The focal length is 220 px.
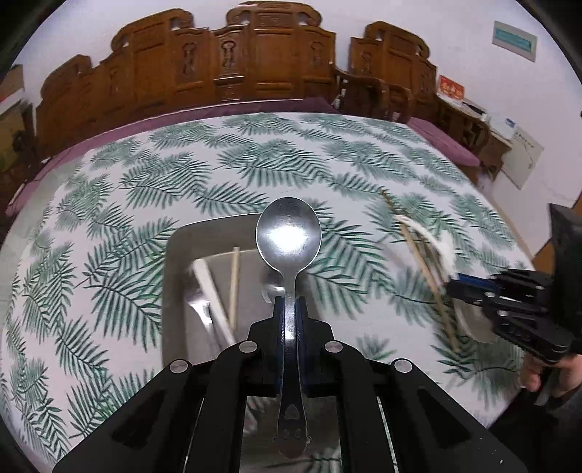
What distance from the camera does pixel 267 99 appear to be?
3.377 feet

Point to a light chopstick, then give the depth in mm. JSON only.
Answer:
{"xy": [234, 283], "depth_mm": 222}

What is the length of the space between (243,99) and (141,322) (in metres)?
1.206

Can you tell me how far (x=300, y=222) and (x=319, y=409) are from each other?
6.21 inches

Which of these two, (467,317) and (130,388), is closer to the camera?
(130,388)

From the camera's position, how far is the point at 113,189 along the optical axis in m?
0.323

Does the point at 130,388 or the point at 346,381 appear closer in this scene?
the point at 346,381

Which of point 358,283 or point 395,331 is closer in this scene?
point 395,331

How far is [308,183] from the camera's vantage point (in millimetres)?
348

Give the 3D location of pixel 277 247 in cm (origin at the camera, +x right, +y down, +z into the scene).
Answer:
(-0.9, 0.0, 14.4)

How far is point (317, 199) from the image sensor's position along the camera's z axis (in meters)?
0.325

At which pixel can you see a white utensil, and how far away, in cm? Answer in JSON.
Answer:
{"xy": [212, 291], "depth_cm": 20.8}

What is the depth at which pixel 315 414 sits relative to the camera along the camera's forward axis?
0.152m

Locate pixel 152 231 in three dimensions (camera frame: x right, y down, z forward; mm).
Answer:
(-191, -22, 266)

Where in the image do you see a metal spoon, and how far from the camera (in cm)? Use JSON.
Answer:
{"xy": [288, 233], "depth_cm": 14.6}

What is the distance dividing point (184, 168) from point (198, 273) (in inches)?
9.72

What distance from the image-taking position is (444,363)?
7.05 inches

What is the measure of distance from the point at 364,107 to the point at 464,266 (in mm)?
801

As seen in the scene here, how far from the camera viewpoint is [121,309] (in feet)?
0.635

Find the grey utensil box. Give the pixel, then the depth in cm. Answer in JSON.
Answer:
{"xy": [174, 247], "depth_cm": 19.7}

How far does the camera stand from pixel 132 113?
2.844ft
